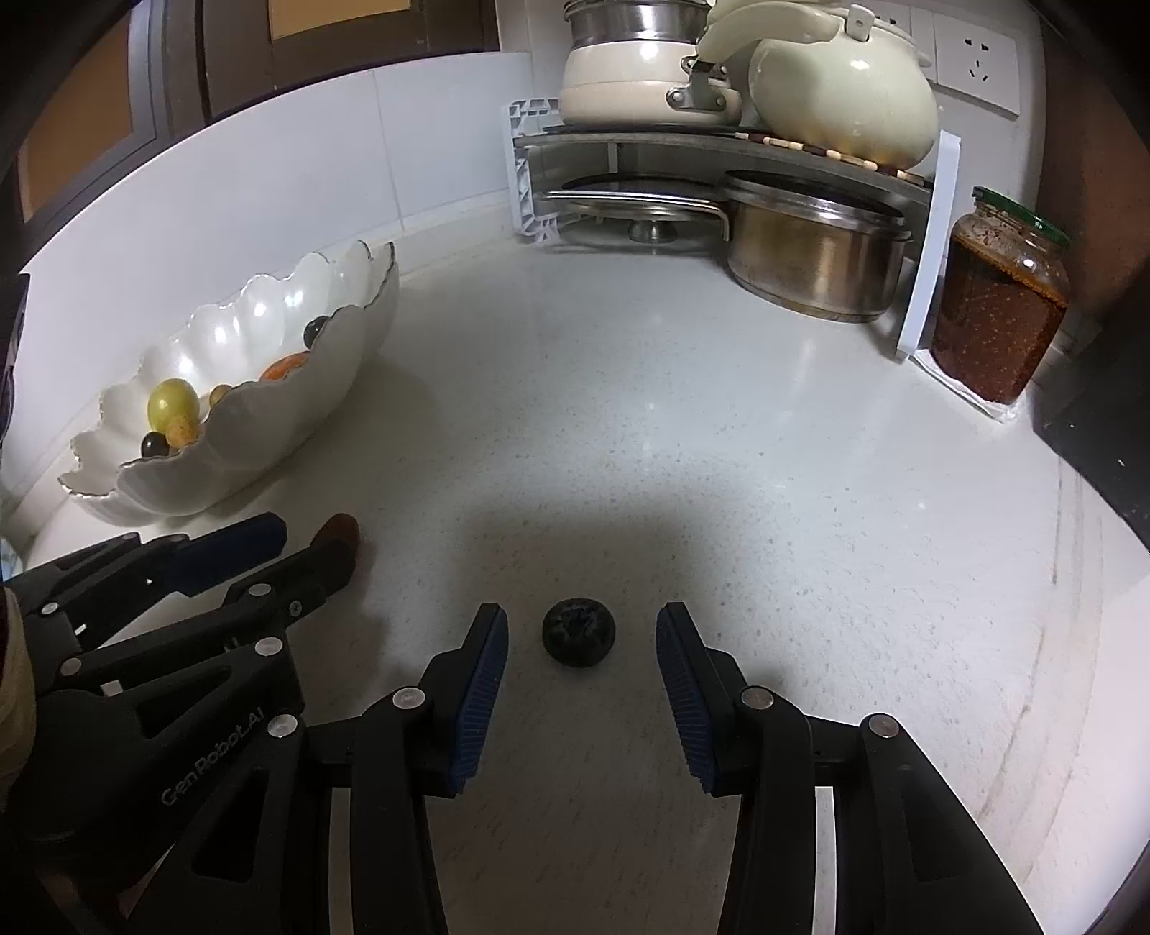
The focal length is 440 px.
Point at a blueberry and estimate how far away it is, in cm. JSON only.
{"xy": [579, 634], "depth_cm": 12.5}
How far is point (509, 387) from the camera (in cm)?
23.5
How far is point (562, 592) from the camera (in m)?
0.149
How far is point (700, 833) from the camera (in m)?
0.092
